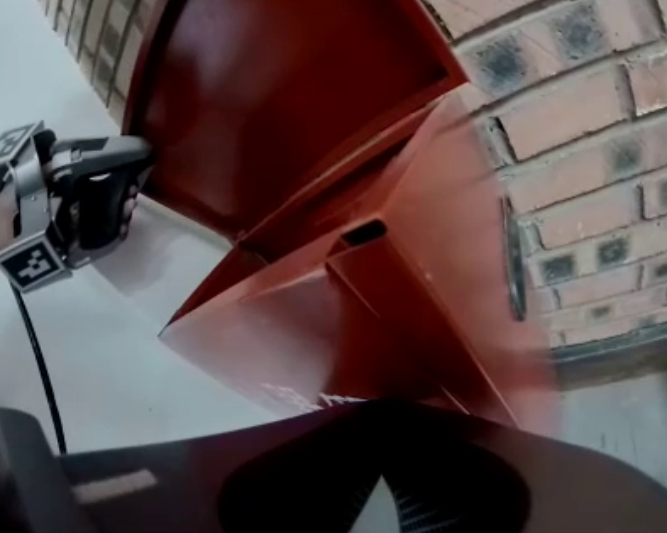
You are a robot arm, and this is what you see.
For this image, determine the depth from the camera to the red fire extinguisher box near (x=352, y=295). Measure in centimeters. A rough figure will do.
Around 6 centimeters
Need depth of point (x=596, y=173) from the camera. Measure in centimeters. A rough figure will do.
Around 16 centimeters
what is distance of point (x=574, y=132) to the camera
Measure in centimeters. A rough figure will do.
Around 15 centimeters
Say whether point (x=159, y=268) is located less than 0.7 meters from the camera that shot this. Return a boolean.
True
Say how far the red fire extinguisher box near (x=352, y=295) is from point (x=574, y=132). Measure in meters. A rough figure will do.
Around 0.26 meters
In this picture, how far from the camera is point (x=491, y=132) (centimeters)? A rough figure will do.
Around 19 centimeters
